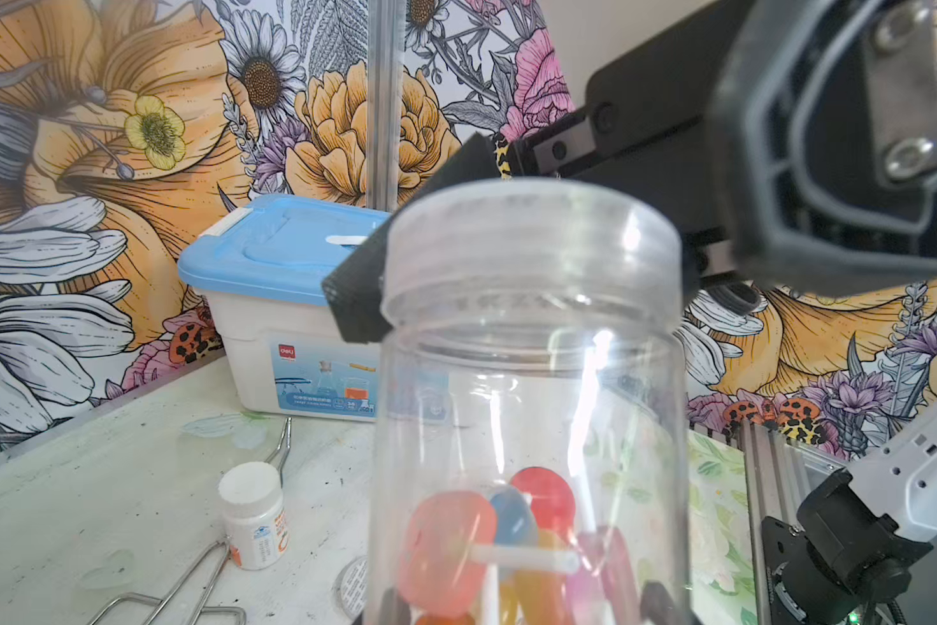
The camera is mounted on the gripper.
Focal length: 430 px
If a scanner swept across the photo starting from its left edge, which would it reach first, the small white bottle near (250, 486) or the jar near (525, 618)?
the small white bottle
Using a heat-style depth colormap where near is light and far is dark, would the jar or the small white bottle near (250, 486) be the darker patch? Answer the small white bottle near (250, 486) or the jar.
the small white bottle
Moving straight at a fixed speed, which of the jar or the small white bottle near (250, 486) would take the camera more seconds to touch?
the small white bottle
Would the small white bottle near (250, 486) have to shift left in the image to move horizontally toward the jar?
no
